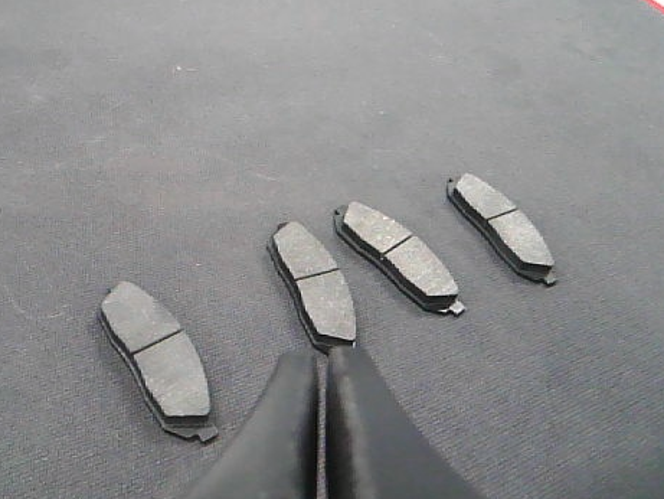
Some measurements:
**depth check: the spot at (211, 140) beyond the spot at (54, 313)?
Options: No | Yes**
Yes

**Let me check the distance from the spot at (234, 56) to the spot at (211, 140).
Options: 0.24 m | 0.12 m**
0.12 m

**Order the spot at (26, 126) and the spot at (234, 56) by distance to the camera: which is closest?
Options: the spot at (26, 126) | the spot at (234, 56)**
the spot at (26, 126)

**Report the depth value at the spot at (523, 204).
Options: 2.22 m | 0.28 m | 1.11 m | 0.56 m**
0.56 m

